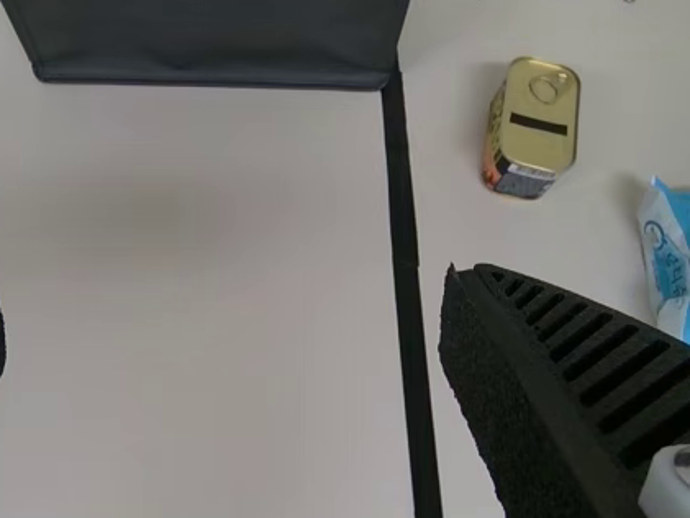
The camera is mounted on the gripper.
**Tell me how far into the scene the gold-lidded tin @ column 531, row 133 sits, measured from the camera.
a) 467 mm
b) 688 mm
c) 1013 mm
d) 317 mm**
a) 467 mm

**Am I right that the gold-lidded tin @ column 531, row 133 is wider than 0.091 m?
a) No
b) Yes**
a) No

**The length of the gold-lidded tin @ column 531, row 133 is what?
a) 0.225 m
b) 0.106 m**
b) 0.106 m

